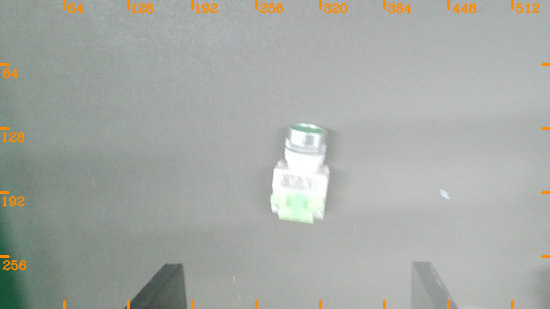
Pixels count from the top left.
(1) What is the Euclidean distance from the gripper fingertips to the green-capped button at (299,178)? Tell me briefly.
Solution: The green-capped button at (299,178) sits 106 mm from the gripper's fingertips.
